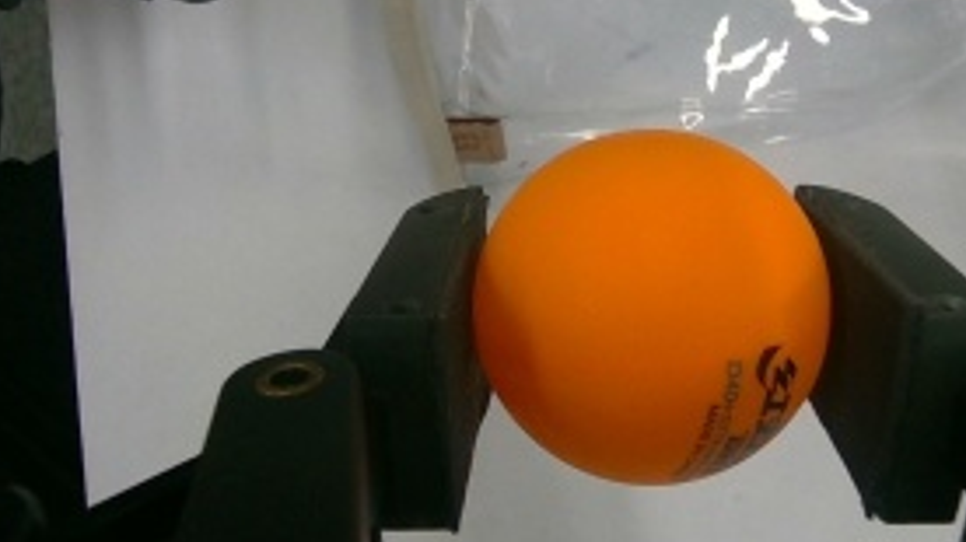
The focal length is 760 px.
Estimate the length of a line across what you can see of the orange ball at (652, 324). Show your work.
Actual size ~ 4.3 cm
Edge pixels: (652, 131), (652, 480)
Size in the image = 480 - 131 = 349 px
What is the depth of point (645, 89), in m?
0.303
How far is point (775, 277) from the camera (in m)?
0.086
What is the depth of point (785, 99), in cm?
29.6
